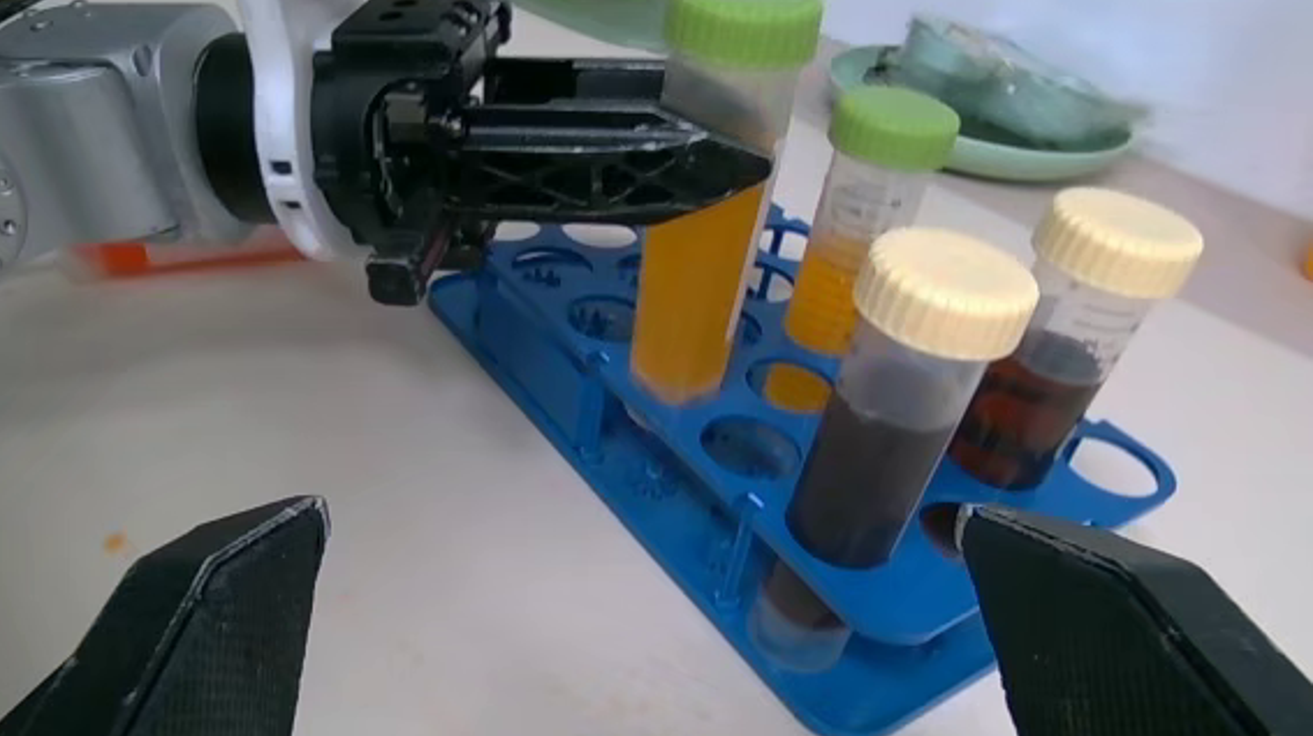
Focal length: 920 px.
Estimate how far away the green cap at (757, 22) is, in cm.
20.2
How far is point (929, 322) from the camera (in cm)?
17.2
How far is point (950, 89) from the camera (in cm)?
51.3
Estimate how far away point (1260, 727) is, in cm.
6.0
